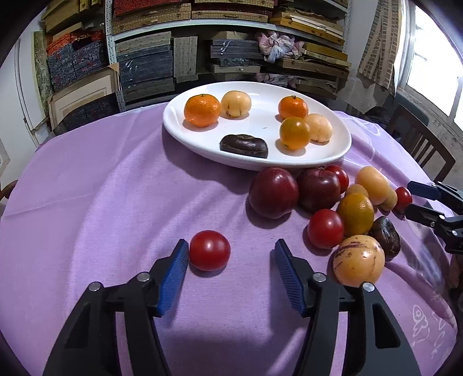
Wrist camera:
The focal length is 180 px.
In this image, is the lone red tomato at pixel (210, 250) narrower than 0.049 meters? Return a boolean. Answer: true
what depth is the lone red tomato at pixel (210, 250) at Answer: It's roughly 10.6 centimeters from the lens.
